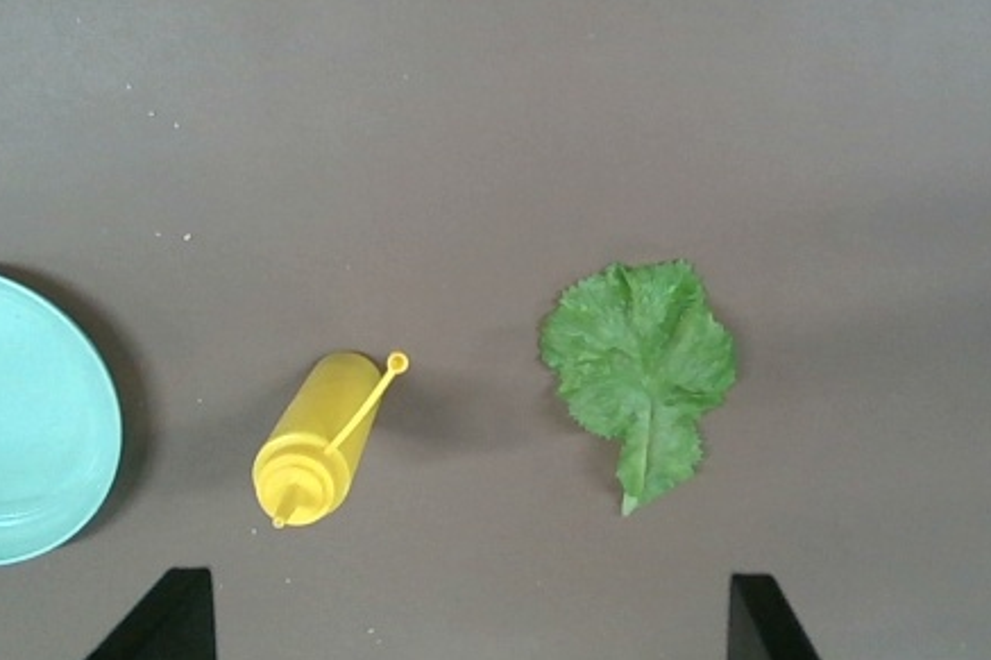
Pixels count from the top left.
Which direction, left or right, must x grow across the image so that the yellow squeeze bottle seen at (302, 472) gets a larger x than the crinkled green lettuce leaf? left
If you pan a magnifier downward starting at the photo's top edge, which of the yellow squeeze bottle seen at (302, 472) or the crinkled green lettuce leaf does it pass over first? the crinkled green lettuce leaf
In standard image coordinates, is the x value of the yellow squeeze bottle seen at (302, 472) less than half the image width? yes
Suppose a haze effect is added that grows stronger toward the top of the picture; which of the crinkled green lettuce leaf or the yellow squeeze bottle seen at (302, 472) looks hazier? the crinkled green lettuce leaf
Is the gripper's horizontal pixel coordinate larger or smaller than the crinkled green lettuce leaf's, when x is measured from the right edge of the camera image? larger
